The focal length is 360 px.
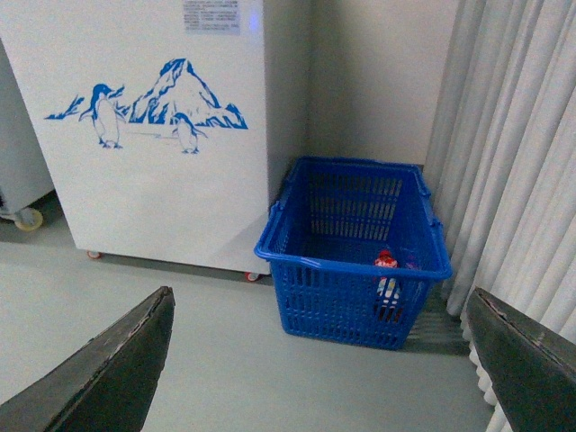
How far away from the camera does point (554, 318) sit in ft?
1.61

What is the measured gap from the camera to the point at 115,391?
7.3cm

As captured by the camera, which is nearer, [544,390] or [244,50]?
[544,390]

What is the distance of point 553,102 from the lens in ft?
1.59

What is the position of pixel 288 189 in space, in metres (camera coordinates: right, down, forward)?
(0.000, -0.071, 0.821)

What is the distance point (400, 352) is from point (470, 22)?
687 millimetres

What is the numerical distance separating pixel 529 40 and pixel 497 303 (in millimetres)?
617

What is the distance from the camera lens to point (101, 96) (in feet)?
2.27

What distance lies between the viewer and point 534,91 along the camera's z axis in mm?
521

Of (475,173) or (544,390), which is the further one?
(475,173)

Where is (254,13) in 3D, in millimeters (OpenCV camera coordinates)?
(-55, -335, 576)

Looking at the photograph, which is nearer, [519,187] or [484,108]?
[519,187]

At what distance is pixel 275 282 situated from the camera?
2.324 ft

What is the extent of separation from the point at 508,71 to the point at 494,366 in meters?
0.67

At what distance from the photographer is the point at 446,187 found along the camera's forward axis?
35.10 inches

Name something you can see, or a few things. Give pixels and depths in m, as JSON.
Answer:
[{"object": "curtain", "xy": [513, 162], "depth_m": 0.591}]

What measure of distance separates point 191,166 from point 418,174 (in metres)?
0.54

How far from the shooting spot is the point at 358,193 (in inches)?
38.96
